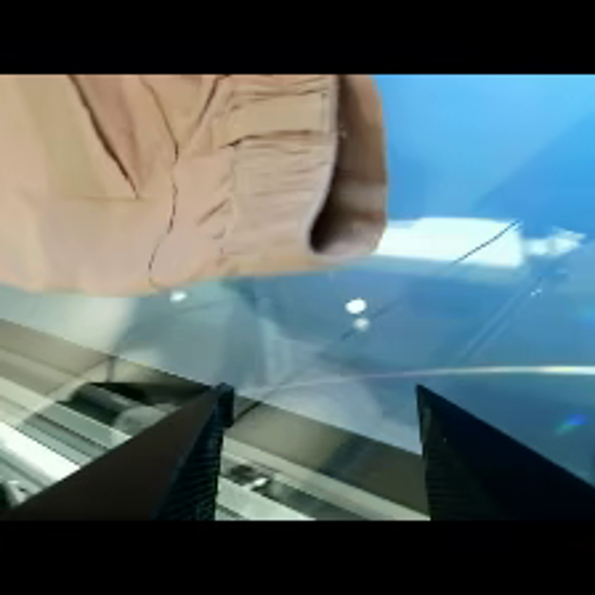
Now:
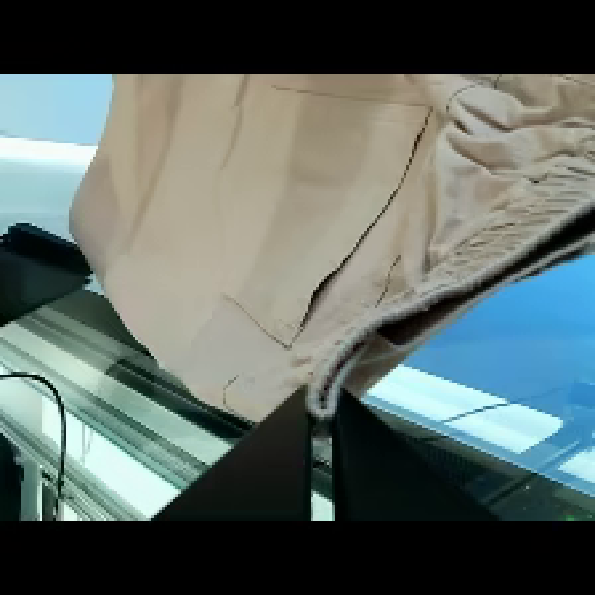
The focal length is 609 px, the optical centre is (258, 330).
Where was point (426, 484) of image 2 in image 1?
on the gripper
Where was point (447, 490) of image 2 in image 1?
on the gripper
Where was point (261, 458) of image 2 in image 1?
on the gripper
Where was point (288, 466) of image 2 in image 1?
on the gripper
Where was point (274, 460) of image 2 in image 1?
on the gripper
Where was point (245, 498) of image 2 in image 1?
on the gripper
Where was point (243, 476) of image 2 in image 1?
on the gripper
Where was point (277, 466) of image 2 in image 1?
on the gripper
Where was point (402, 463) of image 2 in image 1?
on the gripper
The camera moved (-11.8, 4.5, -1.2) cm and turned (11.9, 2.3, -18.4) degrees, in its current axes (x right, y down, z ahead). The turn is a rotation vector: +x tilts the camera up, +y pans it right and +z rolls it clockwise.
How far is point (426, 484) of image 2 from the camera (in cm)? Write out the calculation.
In image 1: it moves with the camera, so can't triangulate
Depth by eye ≈ 10.7 cm
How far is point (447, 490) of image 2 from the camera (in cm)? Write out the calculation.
In image 1: it moves with the camera, so can't triangulate
Depth by eye ≈ 10.5 cm
